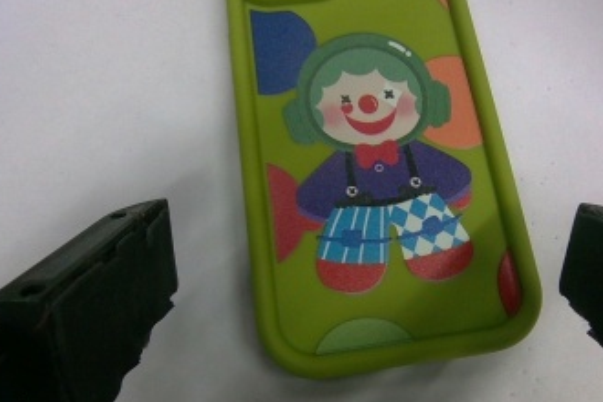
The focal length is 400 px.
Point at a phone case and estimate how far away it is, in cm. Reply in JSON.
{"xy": [397, 284], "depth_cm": 10.5}
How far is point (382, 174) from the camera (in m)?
0.111
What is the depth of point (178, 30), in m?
0.133
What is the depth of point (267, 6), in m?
0.124
